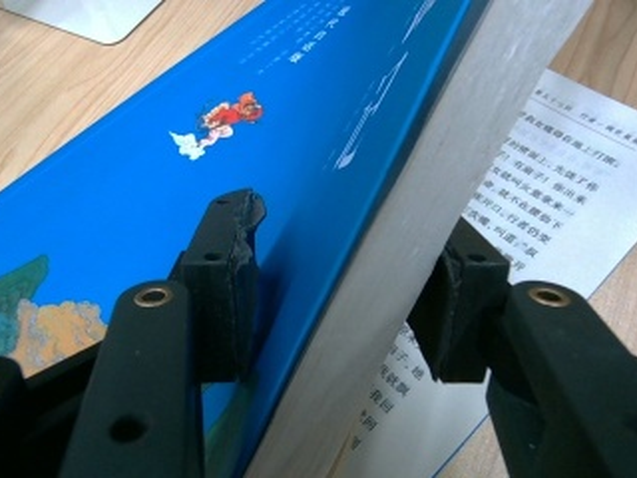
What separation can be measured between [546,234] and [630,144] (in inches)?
2.01

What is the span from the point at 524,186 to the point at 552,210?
0.013 m

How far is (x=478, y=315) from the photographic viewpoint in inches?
3.05

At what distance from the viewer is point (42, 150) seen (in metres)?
0.207

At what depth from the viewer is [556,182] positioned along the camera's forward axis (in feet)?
0.524

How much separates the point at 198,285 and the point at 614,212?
14.5cm

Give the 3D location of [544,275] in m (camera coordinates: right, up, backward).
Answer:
(0.074, -0.012, -0.144)

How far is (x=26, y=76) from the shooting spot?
23.7cm

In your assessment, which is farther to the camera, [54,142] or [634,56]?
[54,142]

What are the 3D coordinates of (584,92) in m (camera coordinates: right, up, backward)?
(0.107, 0.059, -0.177)

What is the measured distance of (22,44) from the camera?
0.253m

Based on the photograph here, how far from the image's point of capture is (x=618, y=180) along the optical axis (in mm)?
157

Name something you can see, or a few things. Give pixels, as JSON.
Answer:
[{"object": "blue cover", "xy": [124, 180]}]

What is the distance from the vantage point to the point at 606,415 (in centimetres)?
4.9

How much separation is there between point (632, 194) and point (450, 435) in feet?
0.343

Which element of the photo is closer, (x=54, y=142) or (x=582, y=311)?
(x=582, y=311)

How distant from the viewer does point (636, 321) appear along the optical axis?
0.441 feet

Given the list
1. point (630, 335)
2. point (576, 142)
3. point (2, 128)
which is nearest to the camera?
point (630, 335)
